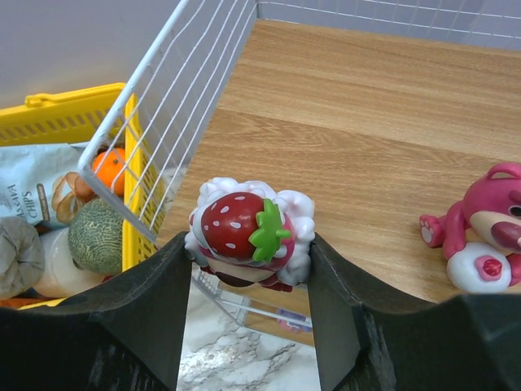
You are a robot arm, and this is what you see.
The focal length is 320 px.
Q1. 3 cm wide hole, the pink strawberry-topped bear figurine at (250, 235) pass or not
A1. no

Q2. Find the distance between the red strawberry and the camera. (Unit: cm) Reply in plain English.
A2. Relative to the camera, the red strawberry sits at a depth of 11.2 cm.

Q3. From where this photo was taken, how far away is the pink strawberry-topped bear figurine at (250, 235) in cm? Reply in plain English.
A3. The range from the camera to the pink strawberry-topped bear figurine at (250, 235) is 11.1 cm.

